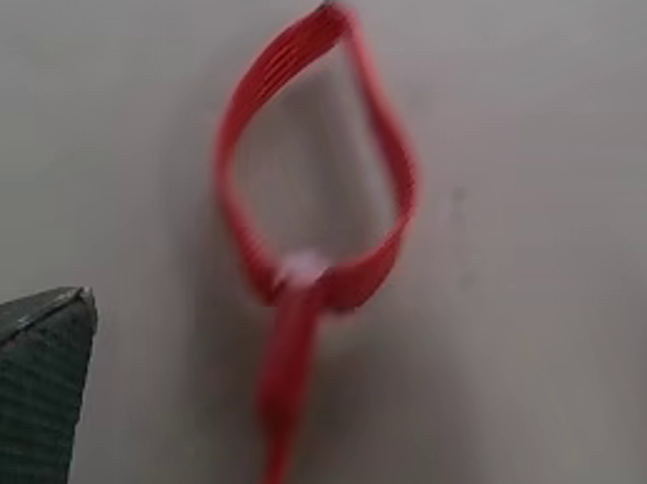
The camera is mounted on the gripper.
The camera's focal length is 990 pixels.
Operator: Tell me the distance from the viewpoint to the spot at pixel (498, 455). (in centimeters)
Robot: 11.7
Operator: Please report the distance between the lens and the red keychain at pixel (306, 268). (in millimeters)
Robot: 110
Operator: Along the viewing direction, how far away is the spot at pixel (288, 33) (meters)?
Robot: 0.130
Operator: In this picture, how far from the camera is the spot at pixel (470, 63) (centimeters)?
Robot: 14.3
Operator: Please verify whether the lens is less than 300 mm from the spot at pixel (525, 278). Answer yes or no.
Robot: Yes
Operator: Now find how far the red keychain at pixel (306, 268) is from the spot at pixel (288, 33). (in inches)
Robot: 1.4
